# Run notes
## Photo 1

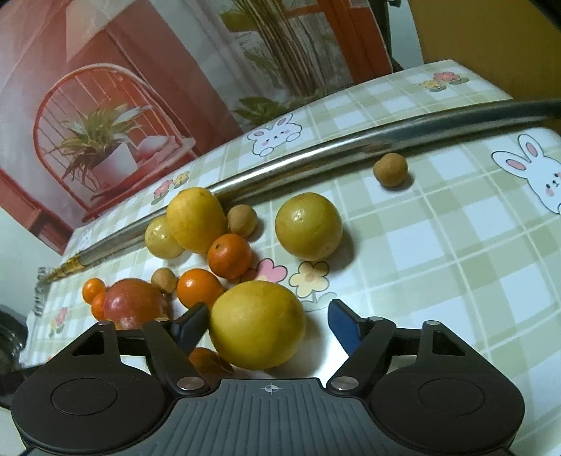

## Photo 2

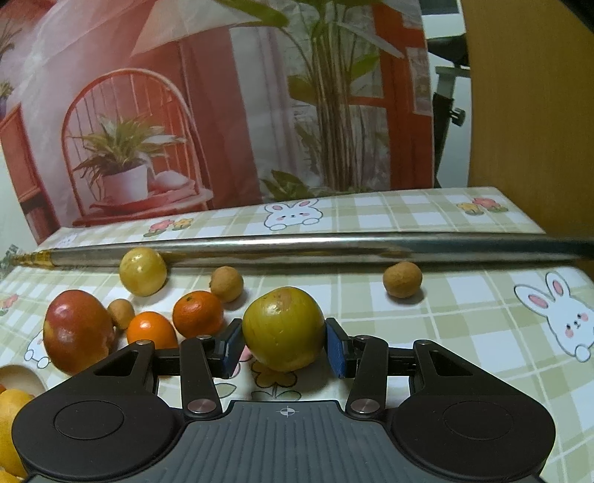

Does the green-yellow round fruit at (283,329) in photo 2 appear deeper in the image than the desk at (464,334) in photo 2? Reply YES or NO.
NO.

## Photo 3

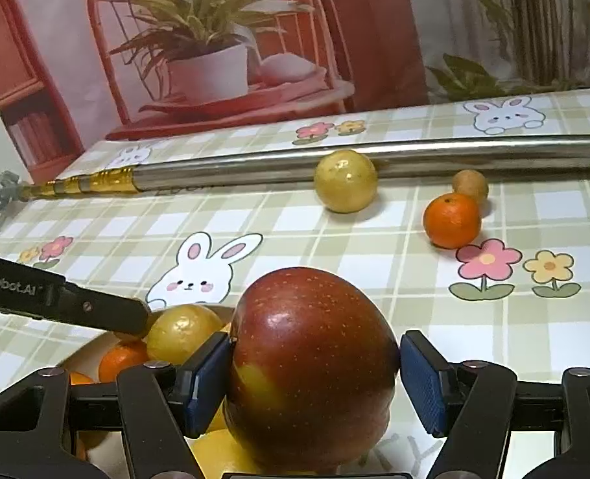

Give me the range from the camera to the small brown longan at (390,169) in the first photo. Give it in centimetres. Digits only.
18.4

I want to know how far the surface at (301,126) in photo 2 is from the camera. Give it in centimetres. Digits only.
52.0

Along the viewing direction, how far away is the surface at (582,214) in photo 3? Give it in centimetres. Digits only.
29.0

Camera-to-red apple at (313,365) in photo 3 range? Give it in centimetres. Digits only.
11.6

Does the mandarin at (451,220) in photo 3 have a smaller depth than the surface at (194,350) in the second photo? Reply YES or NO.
NO.

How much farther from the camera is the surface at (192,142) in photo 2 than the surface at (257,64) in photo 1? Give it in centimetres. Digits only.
9.0

